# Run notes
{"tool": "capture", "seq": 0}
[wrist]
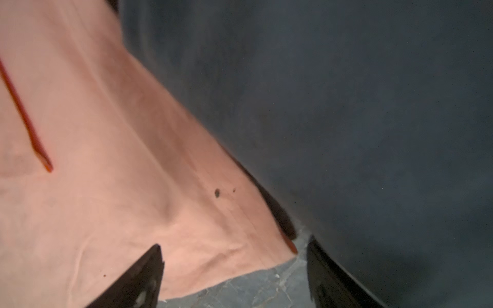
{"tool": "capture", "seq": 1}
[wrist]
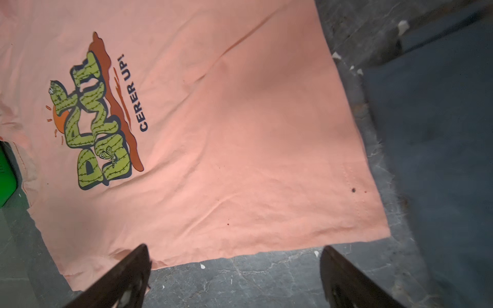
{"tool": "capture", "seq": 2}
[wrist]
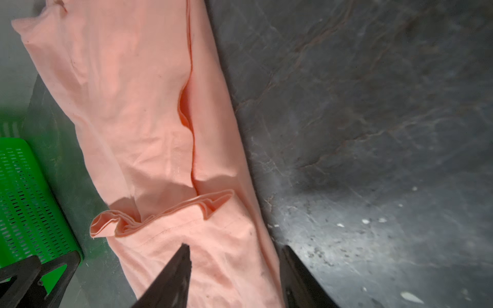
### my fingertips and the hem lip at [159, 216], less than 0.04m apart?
No.

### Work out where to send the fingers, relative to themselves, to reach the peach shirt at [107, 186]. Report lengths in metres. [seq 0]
0.080 left / 0.021 up / 0.029 forward

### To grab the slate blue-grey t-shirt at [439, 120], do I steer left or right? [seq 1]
right

